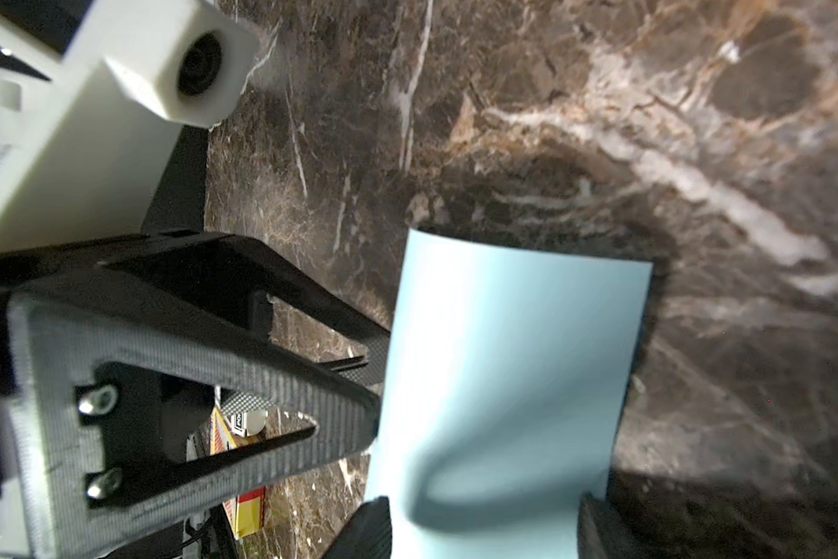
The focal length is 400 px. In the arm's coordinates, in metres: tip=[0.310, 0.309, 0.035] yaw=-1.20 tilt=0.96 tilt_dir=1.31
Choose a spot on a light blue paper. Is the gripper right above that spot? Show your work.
Light blue paper: pixel (570, 308)
Going straight down, the gripper lands at: (492, 511)
Offset right in the image ≈ 0.017 m
Offset up in the image ≈ 0.046 m
Image right, in the arm's axes = (cos(yaw), sin(yaw)) = (cos(-1.20), sin(-1.20)) = (0.362, -0.932)
Image up, in the arm's axes = (-sin(yaw), cos(yaw)) = (0.932, 0.362)
Move = offset right × image right + offset up × image up = 0.017 × (0.362, -0.932) + 0.046 × (0.932, 0.362) = (0.049, 0.001) m
Goal = tip + move = (0.310, 0.309) + (0.049, 0.001) = (0.359, 0.310) m
Length of the move = √(0.049² + 0.001²) = 0.049 m
Lined up (within 0.02 m)? 0.049 ≥ 0.02, so no
